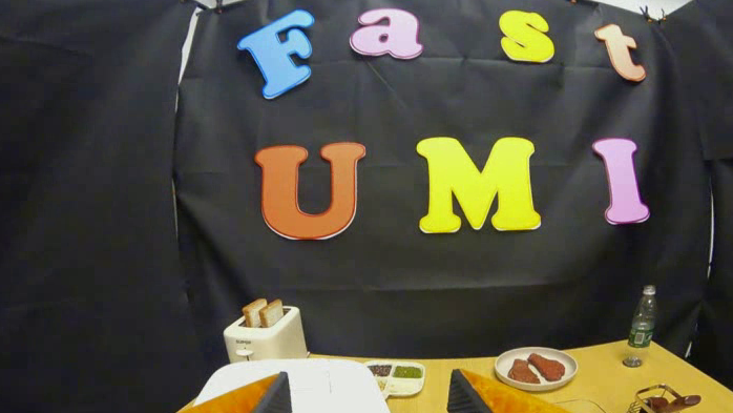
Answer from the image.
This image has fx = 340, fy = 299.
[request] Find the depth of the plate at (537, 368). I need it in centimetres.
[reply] 61.7 cm.
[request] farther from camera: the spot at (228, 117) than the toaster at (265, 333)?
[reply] Yep.
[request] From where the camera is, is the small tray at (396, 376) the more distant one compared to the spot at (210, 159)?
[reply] Nope.
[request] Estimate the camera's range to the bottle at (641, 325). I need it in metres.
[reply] 0.517 m.
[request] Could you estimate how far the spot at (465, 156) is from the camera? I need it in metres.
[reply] 0.911 m.
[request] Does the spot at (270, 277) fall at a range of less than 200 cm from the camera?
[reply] Yep.
